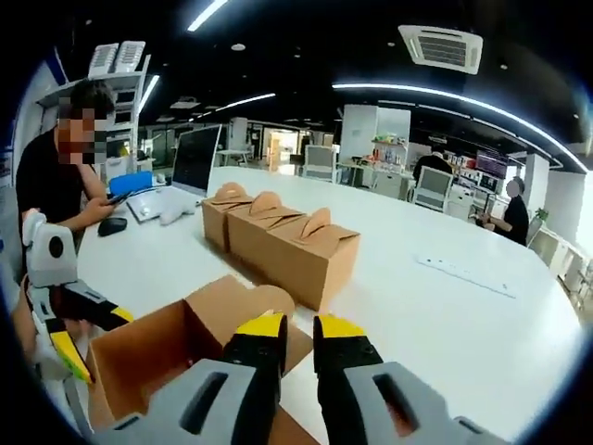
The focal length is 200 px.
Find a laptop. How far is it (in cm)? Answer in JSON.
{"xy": [196, 147], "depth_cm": 61.8}
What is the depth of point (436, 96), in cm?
275.4
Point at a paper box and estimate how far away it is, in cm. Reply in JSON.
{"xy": [250, 222], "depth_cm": 27.6}
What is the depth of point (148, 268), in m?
0.26
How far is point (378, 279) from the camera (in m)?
0.30
